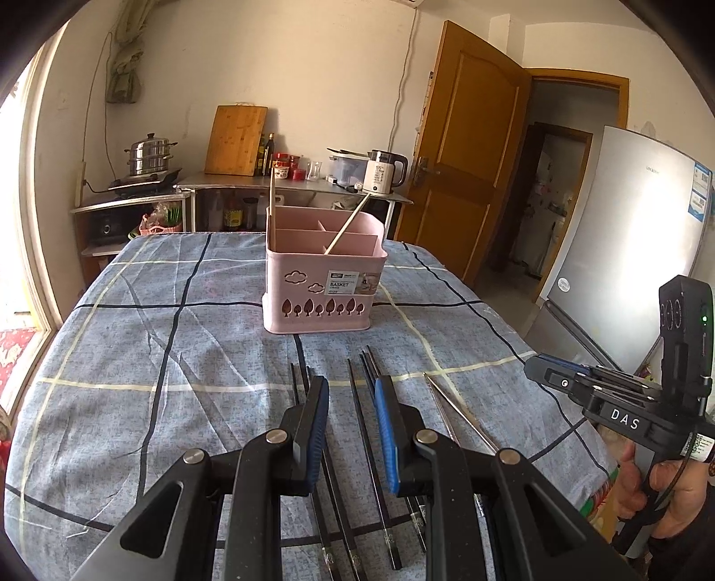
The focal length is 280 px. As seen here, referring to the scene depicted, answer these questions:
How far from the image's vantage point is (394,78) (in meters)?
1.29

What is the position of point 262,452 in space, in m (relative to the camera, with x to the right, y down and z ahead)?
(-0.027, 0.041, 0.071)

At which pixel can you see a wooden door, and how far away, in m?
[465, 179], 1.484 m

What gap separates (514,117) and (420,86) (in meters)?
0.68

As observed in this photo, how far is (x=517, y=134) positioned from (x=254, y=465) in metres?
2.15

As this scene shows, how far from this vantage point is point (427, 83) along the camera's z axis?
134.8 cm

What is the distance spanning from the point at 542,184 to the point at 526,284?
139.4 cm

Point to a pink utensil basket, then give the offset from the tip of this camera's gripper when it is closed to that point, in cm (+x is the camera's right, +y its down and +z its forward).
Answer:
(320, 291), offset (-4.2, -6.1, 20.4)

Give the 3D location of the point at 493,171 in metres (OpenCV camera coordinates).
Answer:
(0.936, -0.949, 1.499)

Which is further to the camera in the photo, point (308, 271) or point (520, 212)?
point (520, 212)

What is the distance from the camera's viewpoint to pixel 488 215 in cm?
169.7

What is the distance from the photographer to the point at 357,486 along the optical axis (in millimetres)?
199

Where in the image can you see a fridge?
[639,250]

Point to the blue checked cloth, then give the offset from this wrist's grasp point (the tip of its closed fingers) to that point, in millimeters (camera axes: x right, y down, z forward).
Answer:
[157,358], offset (-228, 18, 125)

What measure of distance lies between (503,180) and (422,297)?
167.0 cm

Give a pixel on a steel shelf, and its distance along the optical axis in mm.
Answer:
(291, 186), 1242 mm

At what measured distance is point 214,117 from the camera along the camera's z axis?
1.16 metres

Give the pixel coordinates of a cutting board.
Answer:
(237, 141)

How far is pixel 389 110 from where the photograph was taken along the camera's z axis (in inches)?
56.25

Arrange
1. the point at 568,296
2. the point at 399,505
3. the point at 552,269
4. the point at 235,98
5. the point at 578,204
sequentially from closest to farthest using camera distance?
1. the point at 399,505
2. the point at 568,296
3. the point at 235,98
4. the point at 578,204
5. the point at 552,269

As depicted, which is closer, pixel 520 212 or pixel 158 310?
pixel 158 310

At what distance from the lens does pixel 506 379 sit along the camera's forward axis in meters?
0.34

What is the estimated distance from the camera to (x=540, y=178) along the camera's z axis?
263.2cm
